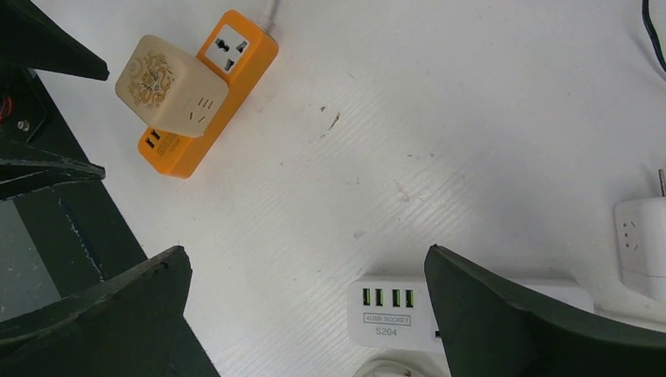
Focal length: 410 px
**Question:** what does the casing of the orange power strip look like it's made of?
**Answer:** hard plastic

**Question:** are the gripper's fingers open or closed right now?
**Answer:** the gripper's fingers are open.

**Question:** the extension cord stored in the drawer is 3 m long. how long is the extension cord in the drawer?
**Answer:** the extension cord in the drawer is 3 m long.

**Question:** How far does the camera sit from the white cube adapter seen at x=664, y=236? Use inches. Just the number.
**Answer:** 8.8

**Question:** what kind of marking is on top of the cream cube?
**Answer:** a swirly golden-brown design

